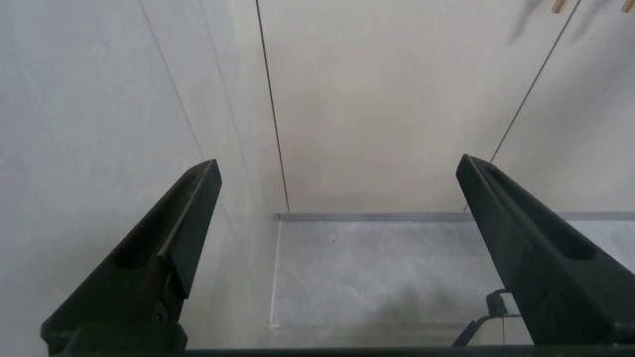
Operator: What distance is the spot at pixel column 152, row 167 from the camera at?
A: 0.211 m
B: 0.452 m
Robot: A
Operator: Work out how far the spot at pixel column 264, row 262 is from the camera's viewpoint.
A: 1.218 m
B: 0.862 m
C: 0.432 m
D: 0.610 m
Robot: D
Operator: I need to know which of the spot at pixel column 171, row 123 and the spot at pixel column 488, row 86 is farther from the camera.
A: the spot at pixel column 488, row 86
B: the spot at pixel column 171, row 123
Robot: A
Operator: Could you figure out which of the spot at pixel column 373, row 317 and the spot at pixel column 308, row 154 is farther away?
A: the spot at pixel column 373, row 317
B: the spot at pixel column 308, row 154
Robot: A
Operator: How far is the spot at pixel column 264, row 262 from the spot at pixel column 373, row 317?
A: 0.267 m
B: 0.942 m
C: 0.502 m
D: 1.770 m
Robot: A
